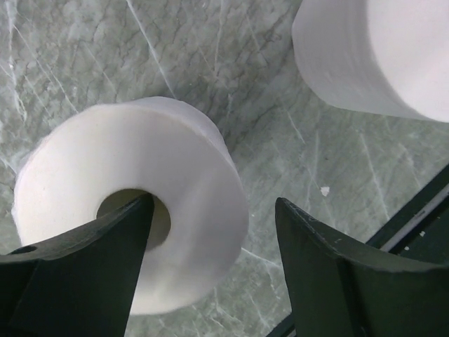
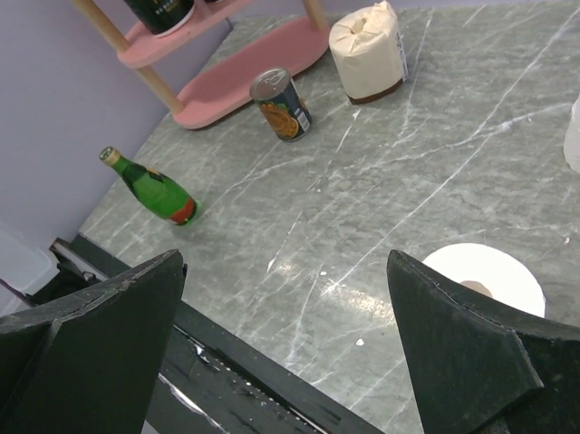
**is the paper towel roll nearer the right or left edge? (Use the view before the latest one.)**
Left.

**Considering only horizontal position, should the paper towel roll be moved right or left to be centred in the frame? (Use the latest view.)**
Left.

